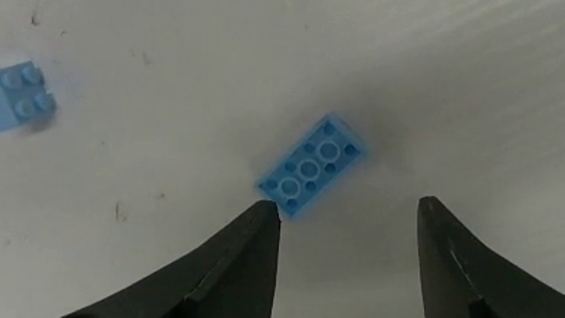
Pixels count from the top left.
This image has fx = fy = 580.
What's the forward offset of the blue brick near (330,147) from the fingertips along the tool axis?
Roughly 1.9 cm.

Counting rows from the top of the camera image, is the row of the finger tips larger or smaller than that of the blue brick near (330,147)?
Larger.

